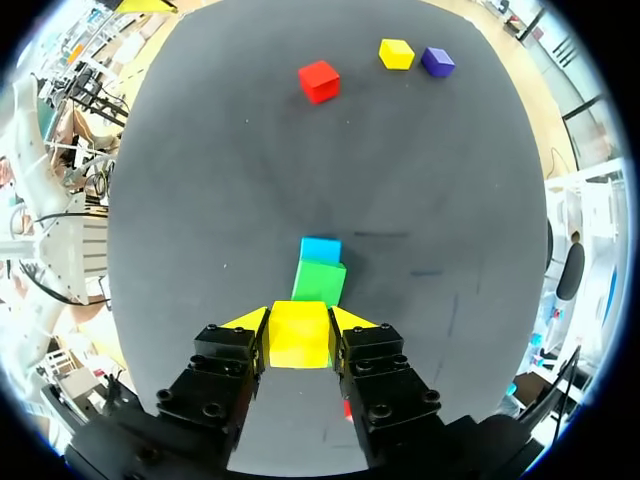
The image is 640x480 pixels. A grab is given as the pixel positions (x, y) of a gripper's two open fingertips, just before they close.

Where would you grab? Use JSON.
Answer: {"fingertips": [[296, 95], [340, 78]]}

